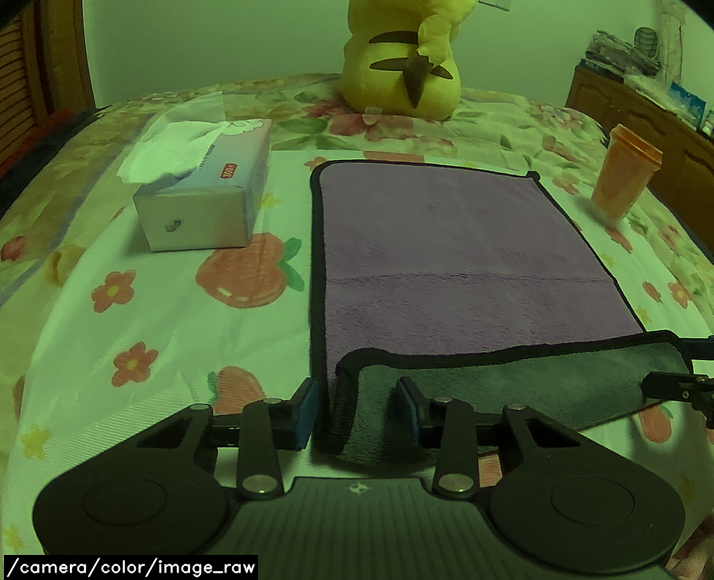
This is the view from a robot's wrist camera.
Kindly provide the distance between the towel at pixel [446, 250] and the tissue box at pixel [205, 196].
My estimate is 192 millimetres.
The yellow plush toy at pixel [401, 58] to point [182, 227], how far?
My estimate is 486 millimetres.
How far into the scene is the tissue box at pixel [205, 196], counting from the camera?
It's 209 millimetres away.
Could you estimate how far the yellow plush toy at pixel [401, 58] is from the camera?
Its depth is about 454 millimetres.
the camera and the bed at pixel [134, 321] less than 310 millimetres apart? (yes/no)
yes
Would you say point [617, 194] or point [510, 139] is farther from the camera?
Point [510, 139] is further away.
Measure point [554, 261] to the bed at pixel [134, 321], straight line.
Around 356 millimetres.
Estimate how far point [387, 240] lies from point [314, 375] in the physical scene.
approx 132 millimetres
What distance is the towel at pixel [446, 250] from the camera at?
About 264 millimetres from the camera.
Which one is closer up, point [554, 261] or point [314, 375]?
Point [314, 375] is in front.
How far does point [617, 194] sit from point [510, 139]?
298 millimetres
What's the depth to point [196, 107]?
The camera is 246 millimetres from point [196, 107].
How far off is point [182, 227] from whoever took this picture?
Somewhere near 224 millimetres.
